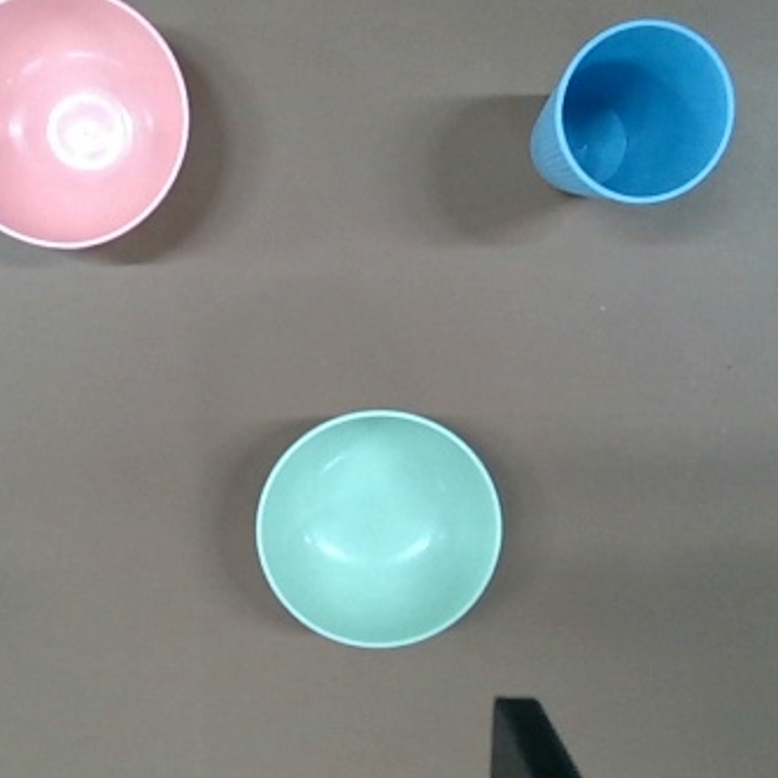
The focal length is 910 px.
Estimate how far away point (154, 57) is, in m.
0.47
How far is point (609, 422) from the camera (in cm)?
54.0
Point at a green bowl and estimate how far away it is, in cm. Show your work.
Location: (378, 511)
Edge pixels: (257, 528), (501, 528)
Apparent span = 501 − 257 = 244 px
Physical span ≈ 13.9 cm
Depth = focal length × physical span ÷ apparent span = 910 × 13.9 ÷ 244 = 51.8 cm
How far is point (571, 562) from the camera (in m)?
0.55
